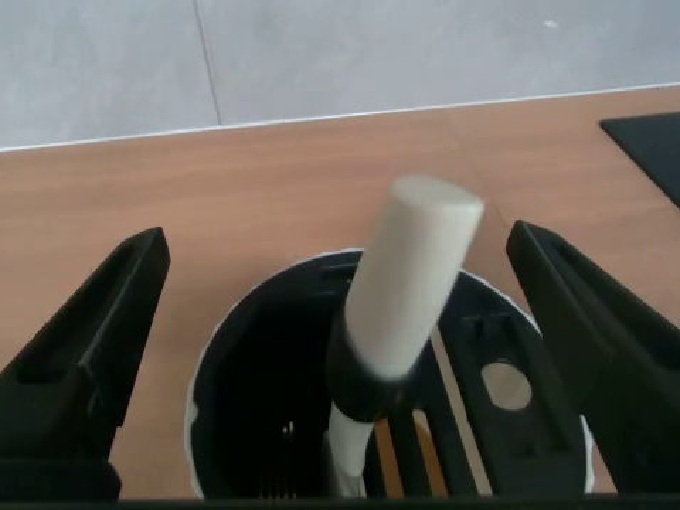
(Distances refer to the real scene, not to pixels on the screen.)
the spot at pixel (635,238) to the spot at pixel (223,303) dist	46.1 cm.
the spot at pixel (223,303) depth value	43.8 cm.
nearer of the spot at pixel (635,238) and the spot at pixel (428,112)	The spot at pixel (635,238).
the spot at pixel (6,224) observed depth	49.6 cm.
